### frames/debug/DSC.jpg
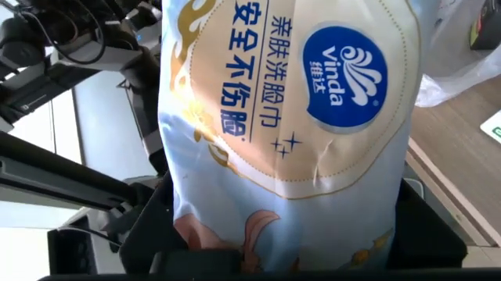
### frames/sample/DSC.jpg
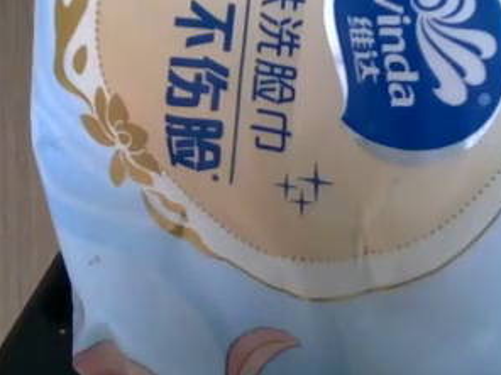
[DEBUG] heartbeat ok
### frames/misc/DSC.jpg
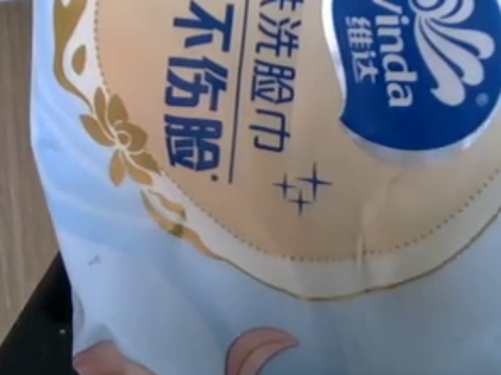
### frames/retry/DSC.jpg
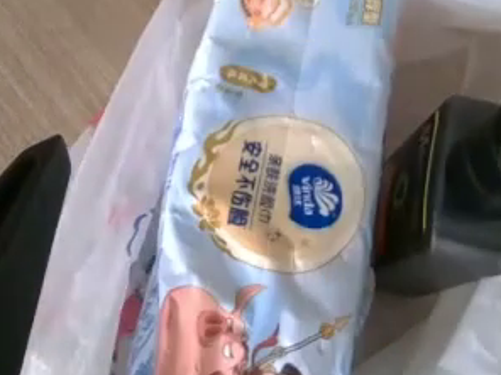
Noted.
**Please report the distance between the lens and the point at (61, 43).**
Around 0.27 m

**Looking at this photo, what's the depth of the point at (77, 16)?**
Around 0.27 m

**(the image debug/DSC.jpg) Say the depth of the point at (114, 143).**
Around 2.05 m

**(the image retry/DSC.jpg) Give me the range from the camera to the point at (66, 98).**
Around 0.26 m

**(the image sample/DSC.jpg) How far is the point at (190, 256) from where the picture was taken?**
Around 0.07 m

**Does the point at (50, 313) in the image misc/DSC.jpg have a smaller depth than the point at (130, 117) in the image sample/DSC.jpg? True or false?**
False

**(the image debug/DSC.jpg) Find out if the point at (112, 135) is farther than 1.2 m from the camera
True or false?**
True

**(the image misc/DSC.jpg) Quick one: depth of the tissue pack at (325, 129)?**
Around 0.06 m

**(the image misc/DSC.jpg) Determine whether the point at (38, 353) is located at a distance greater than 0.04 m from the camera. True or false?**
True

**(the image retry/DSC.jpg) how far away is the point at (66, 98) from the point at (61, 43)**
Around 0.03 m

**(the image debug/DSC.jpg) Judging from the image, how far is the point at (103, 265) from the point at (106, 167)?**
Around 1.71 m

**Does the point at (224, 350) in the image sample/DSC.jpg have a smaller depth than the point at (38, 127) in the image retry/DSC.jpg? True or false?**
True

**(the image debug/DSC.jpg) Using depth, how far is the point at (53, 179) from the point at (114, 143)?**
Around 1.97 m

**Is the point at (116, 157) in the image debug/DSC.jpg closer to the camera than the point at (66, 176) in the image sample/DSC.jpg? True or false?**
False

